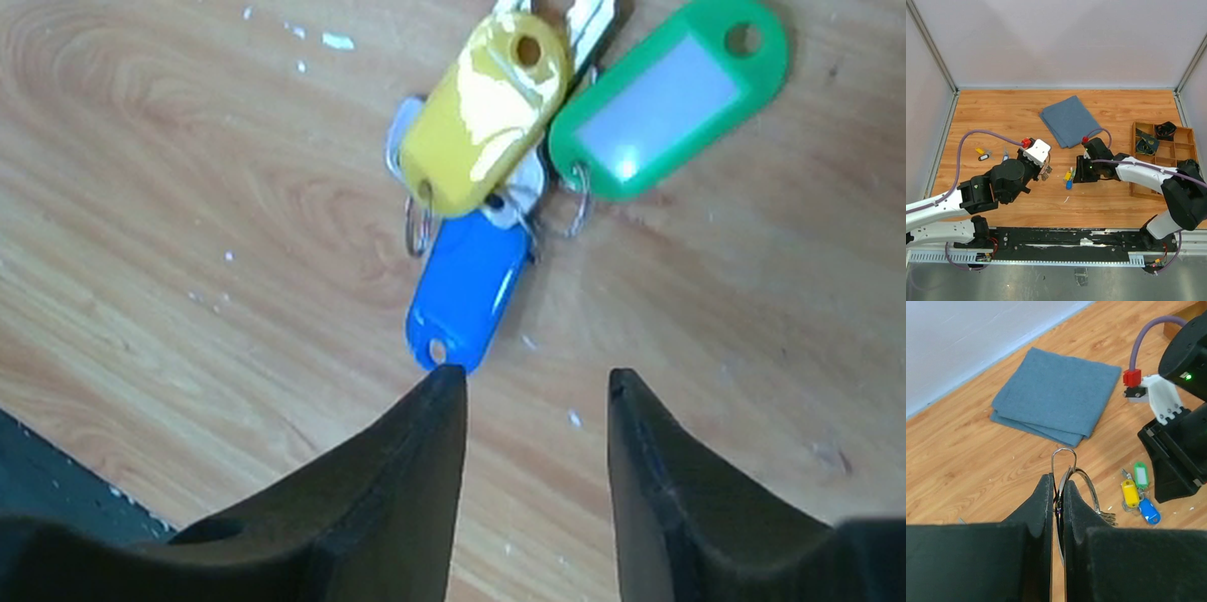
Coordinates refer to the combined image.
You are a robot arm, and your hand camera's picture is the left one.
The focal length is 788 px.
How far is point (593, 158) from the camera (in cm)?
14.8
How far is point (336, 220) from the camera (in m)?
0.195
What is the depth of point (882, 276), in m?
0.140
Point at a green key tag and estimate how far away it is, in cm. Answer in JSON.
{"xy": [667, 107], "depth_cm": 13.7}
